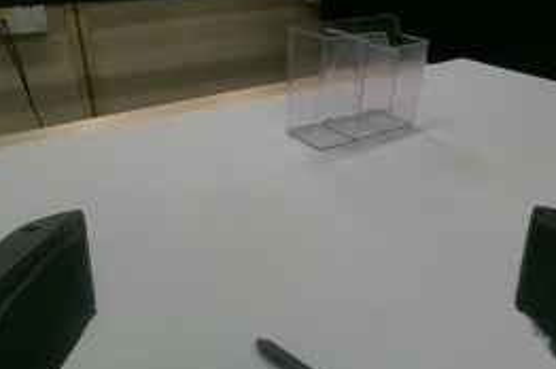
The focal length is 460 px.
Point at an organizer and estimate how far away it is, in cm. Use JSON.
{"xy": [353, 60], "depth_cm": 39.4}
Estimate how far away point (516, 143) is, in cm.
44.1
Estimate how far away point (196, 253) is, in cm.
28.9
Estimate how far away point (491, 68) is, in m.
0.67
